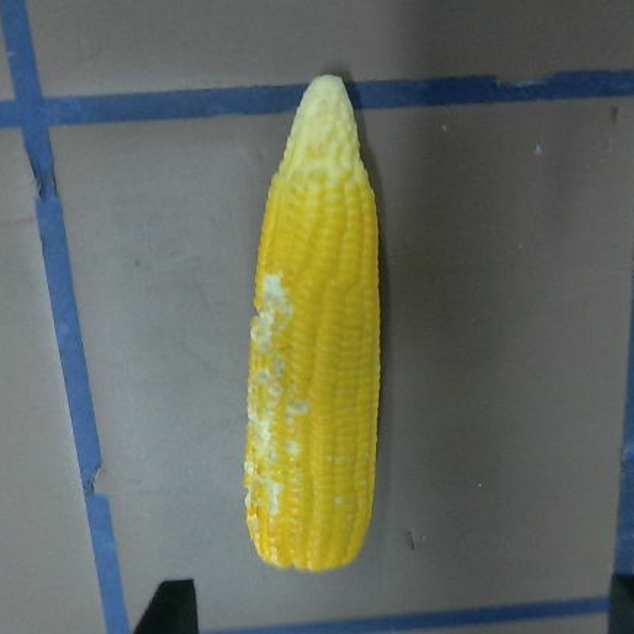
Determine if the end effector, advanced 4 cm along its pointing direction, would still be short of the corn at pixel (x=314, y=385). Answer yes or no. yes
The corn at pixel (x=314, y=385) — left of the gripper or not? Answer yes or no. yes
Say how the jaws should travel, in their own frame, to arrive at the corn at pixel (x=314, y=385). 2.4 cm left, 3.6 cm up, 8.7 cm forward
